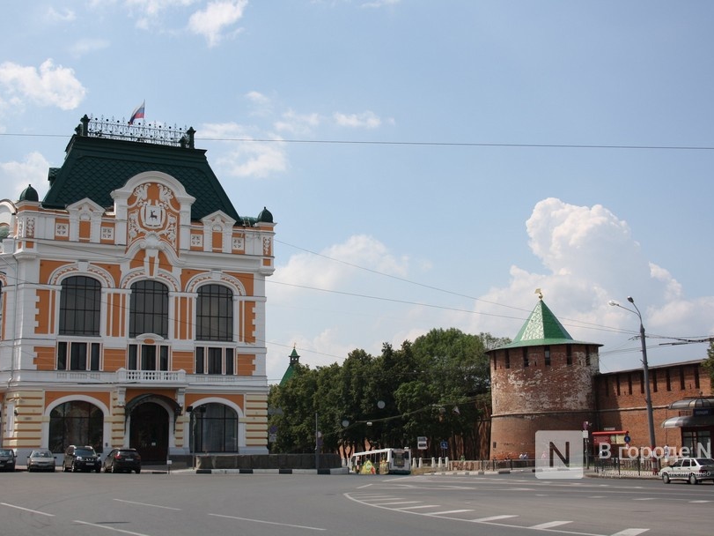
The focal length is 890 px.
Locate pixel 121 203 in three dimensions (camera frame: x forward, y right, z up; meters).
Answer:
(55.18, -14.74, 4.04)

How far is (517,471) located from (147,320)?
2568cm

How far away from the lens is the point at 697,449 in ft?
154

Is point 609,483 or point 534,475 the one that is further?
point 534,475

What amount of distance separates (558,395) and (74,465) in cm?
3538

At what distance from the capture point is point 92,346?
53.2 meters

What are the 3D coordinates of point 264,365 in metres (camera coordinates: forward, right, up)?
(57.36, -5.99, -6.31)

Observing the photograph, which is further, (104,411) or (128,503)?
(104,411)

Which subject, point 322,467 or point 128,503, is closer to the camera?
point 128,503

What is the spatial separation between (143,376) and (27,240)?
1057cm

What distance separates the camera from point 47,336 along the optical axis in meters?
51.9

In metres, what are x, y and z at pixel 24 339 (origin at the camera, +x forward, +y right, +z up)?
(51.15, -19.30, -4.16)

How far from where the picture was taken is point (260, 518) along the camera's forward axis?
17.8 m

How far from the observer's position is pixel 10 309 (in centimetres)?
5217

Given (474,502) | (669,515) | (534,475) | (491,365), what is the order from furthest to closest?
(491,365) → (534,475) → (474,502) → (669,515)

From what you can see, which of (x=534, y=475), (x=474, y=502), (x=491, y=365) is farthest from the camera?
(x=491, y=365)

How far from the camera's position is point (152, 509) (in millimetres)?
20283

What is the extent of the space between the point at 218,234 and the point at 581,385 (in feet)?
93.0

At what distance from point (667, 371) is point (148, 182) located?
3492 cm

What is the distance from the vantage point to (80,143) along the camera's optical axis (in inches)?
2224

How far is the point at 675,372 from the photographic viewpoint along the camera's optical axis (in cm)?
5549

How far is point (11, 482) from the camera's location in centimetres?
3092

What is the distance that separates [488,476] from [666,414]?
13286mm
